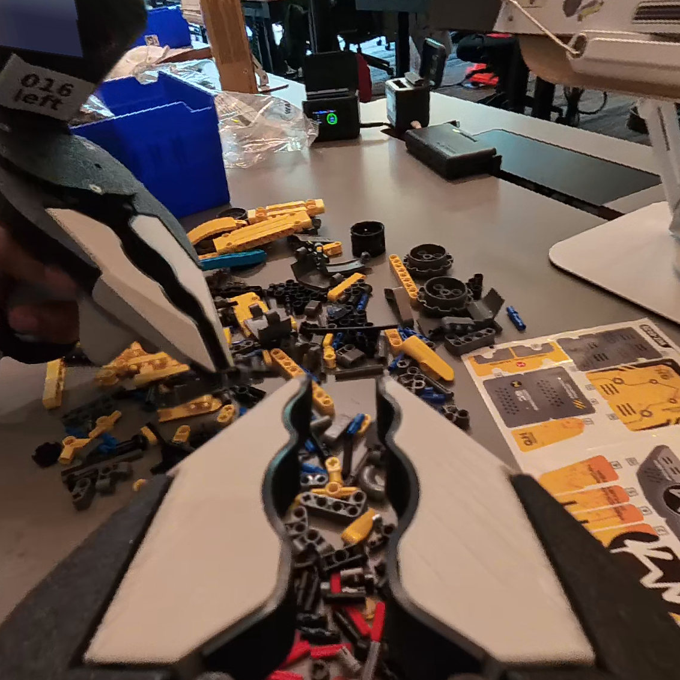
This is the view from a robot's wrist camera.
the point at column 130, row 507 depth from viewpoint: 84 millimetres.
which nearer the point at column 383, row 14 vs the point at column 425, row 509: The point at column 425, row 509.
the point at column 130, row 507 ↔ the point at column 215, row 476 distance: 16 millimetres.
